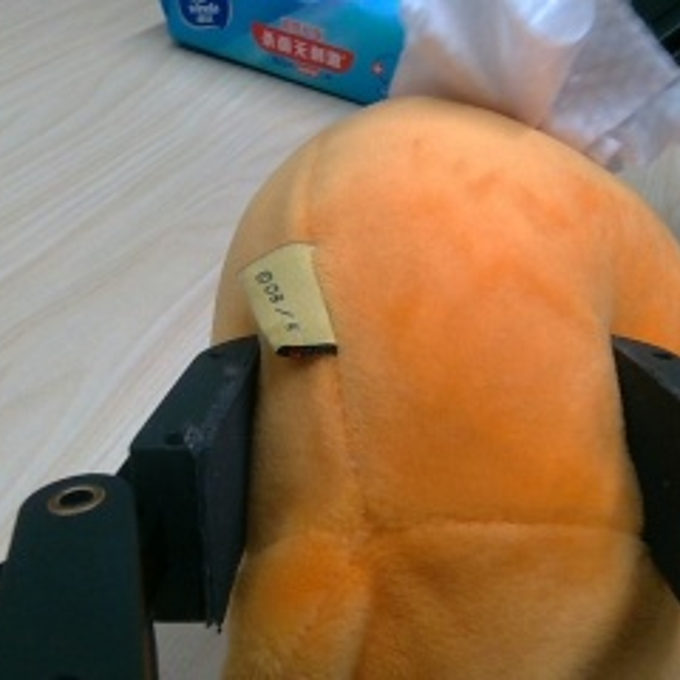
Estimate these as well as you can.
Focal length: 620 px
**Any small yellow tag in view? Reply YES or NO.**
YES.

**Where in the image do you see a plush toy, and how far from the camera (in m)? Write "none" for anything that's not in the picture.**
(x=468, y=412), 0.079m

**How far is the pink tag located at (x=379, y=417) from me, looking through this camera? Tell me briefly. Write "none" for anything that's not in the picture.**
none

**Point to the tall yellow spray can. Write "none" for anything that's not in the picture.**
none

